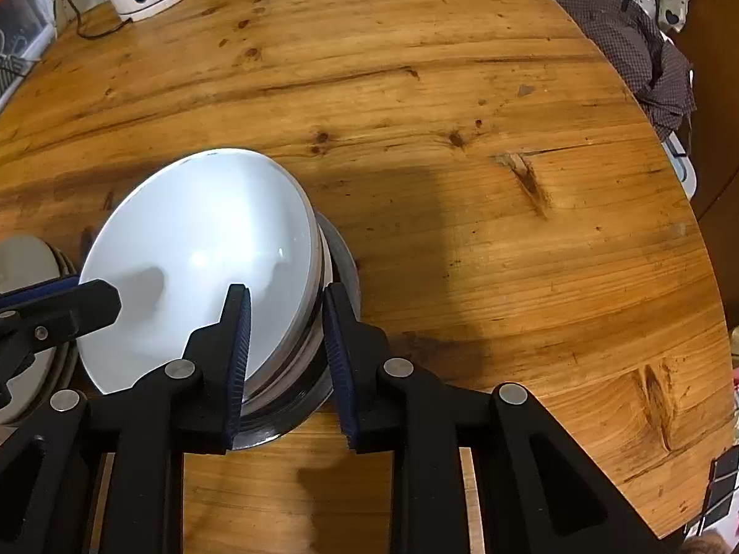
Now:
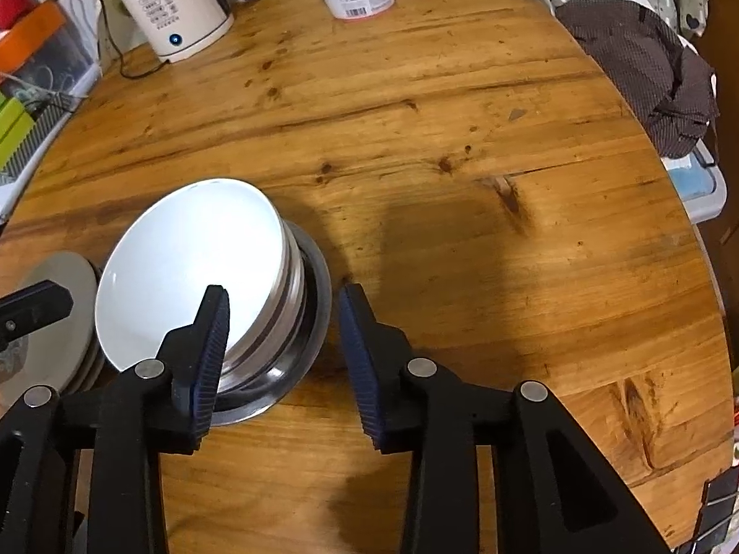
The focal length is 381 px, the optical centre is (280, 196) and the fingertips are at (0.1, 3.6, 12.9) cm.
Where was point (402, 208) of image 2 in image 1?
[413, 184]
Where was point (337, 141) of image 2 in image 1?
[331, 108]
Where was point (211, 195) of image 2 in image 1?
[218, 169]
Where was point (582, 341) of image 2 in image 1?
[606, 328]
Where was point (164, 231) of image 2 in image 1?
[161, 211]
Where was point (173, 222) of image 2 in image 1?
[172, 200]
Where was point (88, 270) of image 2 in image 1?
[48, 255]
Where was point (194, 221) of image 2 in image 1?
[197, 198]
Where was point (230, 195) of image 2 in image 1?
[242, 168]
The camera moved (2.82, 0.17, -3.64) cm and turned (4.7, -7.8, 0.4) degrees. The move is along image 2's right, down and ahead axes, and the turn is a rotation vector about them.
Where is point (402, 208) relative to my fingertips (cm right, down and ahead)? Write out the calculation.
In image 1: (413, 184)
Lens distortion: small
Without the rotation = (413, 184) rotated by (-4.7, 7.8, -0.4) degrees = (475, 214)
Parallax in x = 475 − 402 = 73 px
Pixels from centre = 475 − 280 = 195 px
Depth = (focal length × move right − pixels from centre × move ahead) / parallax = (381 × 2.82 − 195 × (-3.64)) / 73 = (1074.42 − (-709.8)) / 73 = 1784.22 / 73 = 24.4 cm
Right of the camera ≈ 8.1 cm
Down from the camera ≈ 0.8 cm
From the fingertips = (right, down, depth) − fingertips = (8.1, 0.8, 24.4) − (0.1, 3.6, 12.9) = (8.0, -2.8, 11.5) cm
Would the fingertips close on that exact spot? no
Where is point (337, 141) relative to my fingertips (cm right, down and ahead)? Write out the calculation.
In image 1: (331, 108)
Lens distortion: small
Without the rotation = (331, 108) rotated by (-4.7, 7.8, -0.4) degrees = (383, 138)
Parallax in x = 383 − 337 = 46 px
Pixels from centre = 383 − 280 = 103 px
Depth = (focal length × move right − pixels from centre × move ahead) / parallax = (381 × 2.82 − 103 × (-3.64)) / 46 = (1074.42 − (-374.92)) / 46 = 1449.34 / 46 = 31.5 cm
Right of the camera = (x − centre x) × depth / focal length = (337 − 280) × 31.5 / 381 = 4.7 cm
Down from the camera = (y − centre y) × depth / focal length = (141 − 196) × 31.5 / 381 = -4.5 cm
From the fingertips = (right, down, depth) − fingertips = (4.7, -4.5, 31.5) − (0.1, 3.6, 12.9) = (4.6, -8.1, 18.6) cm
Would the fingertips close on that exact spot? no
